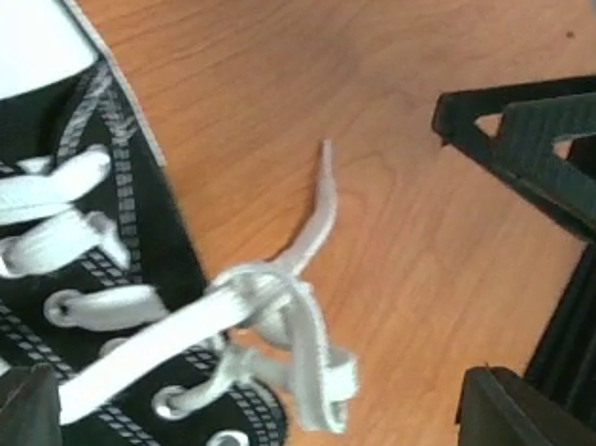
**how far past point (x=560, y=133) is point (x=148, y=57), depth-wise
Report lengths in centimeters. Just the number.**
5.1

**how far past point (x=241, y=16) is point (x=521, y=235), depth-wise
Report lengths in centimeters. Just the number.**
14.2

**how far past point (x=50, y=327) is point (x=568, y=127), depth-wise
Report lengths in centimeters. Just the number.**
2.6

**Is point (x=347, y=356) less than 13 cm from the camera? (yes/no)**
no

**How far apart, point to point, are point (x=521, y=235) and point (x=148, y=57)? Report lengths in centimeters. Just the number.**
25.8

